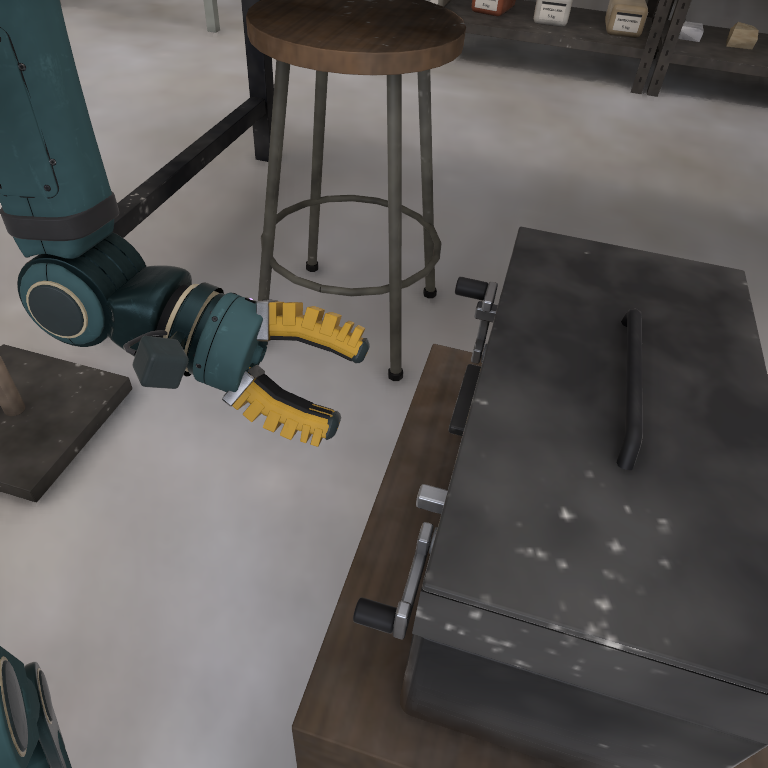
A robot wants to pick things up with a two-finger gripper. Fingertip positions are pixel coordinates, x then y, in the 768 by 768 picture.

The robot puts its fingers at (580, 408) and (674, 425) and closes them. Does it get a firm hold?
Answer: Yes

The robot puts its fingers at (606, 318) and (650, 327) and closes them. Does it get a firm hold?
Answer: No

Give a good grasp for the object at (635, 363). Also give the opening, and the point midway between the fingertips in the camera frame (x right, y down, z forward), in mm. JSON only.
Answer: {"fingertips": [[603, 380], [652, 391]], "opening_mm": 31, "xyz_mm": [158, 1, 406]}

